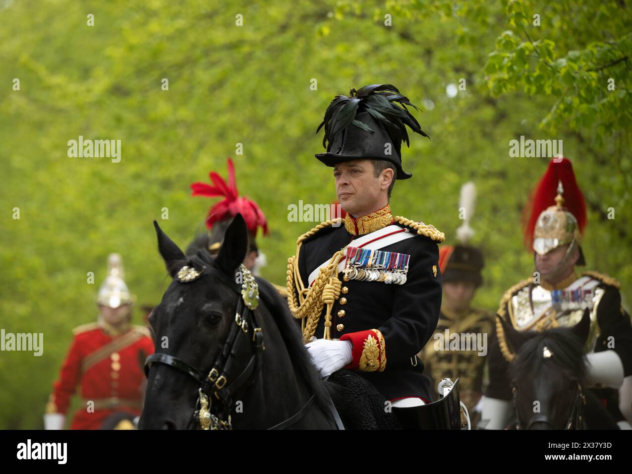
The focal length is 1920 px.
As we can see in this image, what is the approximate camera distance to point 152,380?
803 cm

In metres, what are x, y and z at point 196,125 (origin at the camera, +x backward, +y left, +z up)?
(-34.31, 2.14, 1.98)

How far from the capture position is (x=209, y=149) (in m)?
33.9

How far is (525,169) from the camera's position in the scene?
30.7 meters

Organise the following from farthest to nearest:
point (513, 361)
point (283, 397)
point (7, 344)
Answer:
1. point (7, 344)
2. point (513, 361)
3. point (283, 397)

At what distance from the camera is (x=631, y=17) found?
703 inches

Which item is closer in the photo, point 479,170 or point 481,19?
point 481,19

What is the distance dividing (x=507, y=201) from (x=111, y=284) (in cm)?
829

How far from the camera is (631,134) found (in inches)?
686

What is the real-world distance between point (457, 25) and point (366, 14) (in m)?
4.28

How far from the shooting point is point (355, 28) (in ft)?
99.9

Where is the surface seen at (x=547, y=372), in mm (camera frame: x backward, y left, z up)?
(-15525, -1871, -1093)

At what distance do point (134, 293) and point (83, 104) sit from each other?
9.58 m

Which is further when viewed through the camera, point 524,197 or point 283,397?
point 524,197

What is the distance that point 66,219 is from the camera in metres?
41.5

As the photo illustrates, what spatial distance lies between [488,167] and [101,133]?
797cm

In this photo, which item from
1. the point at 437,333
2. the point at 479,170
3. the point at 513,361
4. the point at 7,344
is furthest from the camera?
the point at 7,344

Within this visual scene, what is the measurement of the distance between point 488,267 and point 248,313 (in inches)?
969

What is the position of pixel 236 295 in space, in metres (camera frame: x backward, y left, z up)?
(-8.66, 0.36, -0.26)

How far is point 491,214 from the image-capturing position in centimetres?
3357

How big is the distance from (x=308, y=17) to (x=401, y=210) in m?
3.51

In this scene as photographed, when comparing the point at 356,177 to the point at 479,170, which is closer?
the point at 356,177

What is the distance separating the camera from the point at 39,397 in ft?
158
